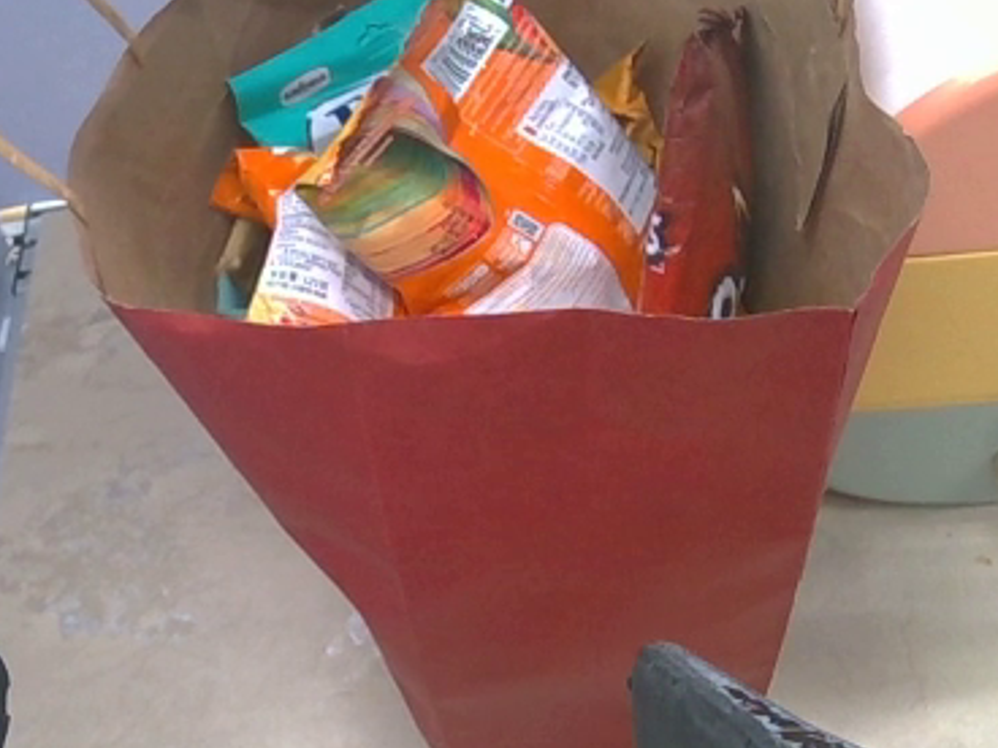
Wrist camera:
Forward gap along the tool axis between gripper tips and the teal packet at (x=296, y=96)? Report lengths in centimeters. Around 31.0 centimeters
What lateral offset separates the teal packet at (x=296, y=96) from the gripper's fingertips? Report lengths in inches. Left 0.8 inches
